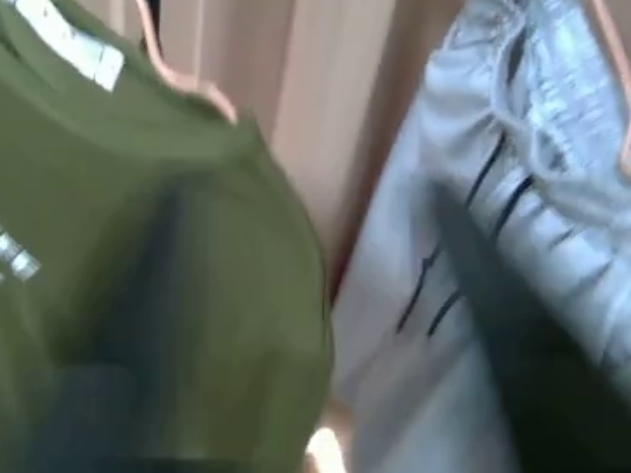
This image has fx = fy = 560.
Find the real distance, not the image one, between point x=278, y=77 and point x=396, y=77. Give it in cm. 23.2
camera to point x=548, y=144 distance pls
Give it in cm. 38.1
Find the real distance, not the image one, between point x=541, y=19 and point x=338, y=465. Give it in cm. 96.7
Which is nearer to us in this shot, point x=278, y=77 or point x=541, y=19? point x=541, y=19
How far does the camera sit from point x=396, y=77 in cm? 63.6
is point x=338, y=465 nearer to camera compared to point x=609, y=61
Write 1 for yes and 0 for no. 0
